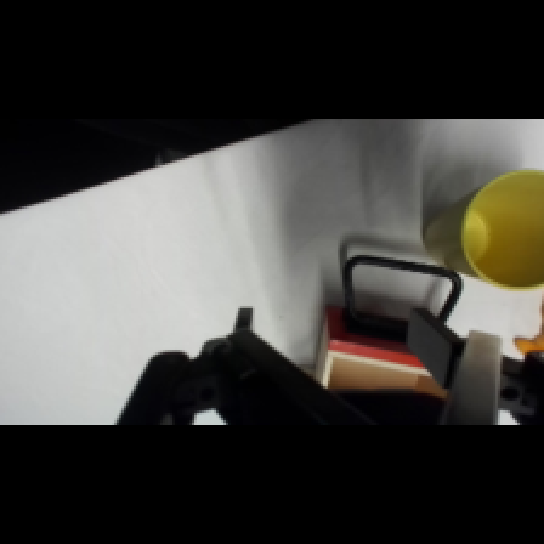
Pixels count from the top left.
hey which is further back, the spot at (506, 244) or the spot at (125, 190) The spot at (125, 190), by depth.
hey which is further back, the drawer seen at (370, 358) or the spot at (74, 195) The spot at (74, 195), by depth.
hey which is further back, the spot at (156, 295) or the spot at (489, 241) The spot at (156, 295), by depth.
